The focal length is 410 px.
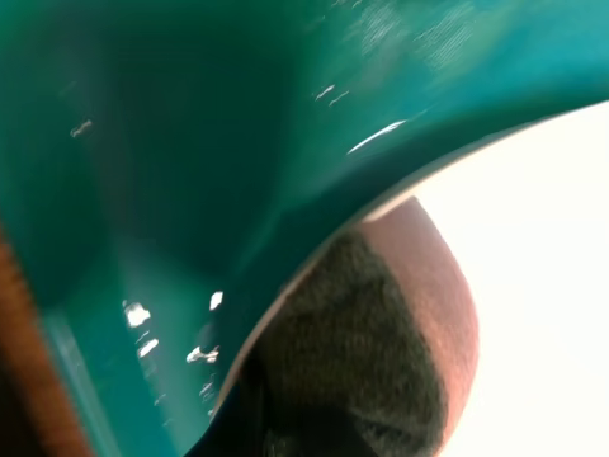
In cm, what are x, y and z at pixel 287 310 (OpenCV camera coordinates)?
(-0.4, 1.9, 9.5)

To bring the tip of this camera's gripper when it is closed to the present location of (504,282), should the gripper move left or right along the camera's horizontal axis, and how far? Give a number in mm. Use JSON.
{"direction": "right", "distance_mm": 57}

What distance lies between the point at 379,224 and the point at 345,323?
24 mm

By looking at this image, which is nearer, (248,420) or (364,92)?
(248,420)

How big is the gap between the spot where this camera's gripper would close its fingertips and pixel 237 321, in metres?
0.017

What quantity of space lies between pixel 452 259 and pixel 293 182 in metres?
0.044

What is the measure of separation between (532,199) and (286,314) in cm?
6.4

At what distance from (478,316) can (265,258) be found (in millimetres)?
58

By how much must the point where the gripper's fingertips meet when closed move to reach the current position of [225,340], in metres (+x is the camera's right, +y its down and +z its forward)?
(-0.014, -0.006, 0.008)

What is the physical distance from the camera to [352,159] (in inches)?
3.65

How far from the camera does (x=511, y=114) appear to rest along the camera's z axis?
0.092m

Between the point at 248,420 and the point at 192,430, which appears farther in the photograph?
the point at 192,430

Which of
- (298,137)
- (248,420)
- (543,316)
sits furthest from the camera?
(543,316)

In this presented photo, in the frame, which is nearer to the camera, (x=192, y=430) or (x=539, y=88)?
(x=539, y=88)

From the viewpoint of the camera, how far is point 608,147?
0.314ft

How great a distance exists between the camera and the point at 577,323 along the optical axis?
114 millimetres

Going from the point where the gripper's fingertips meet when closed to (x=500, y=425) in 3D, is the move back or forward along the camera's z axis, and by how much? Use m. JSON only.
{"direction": "forward", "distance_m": 0.030}

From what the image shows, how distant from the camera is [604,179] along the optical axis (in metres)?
0.099

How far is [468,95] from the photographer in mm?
91

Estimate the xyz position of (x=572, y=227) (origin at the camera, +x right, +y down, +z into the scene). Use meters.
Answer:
(0.065, 0.000, 0.103)

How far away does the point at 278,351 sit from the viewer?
9.1 cm

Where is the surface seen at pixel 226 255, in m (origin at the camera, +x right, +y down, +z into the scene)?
(-0.018, 0.006, 0.095)

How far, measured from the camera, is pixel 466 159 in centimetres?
9.6

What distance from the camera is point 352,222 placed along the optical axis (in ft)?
0.315

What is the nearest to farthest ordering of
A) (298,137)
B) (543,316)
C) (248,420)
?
1. (248,420)
2. (298,137)
3. (543,316)

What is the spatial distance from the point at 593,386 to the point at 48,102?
6.24 inches

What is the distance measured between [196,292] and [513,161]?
8.0 centimetres
